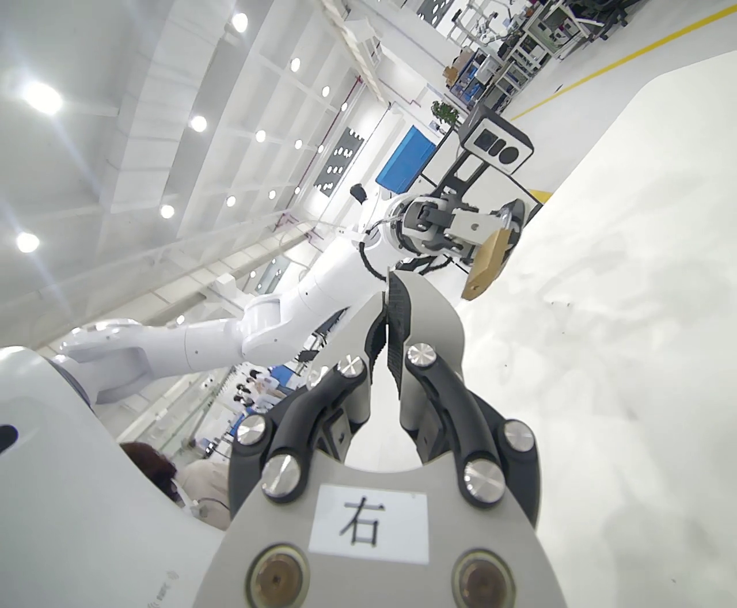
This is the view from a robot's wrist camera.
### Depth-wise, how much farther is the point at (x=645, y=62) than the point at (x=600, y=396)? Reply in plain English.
Approximately 145.5 centimetres.

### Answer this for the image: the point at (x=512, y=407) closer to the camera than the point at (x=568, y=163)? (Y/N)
Y

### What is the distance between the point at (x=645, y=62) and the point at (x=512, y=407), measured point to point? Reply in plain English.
About 280.0 centimetres.

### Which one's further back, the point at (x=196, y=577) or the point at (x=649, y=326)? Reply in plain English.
Farther: the point at (x=196, y=577)

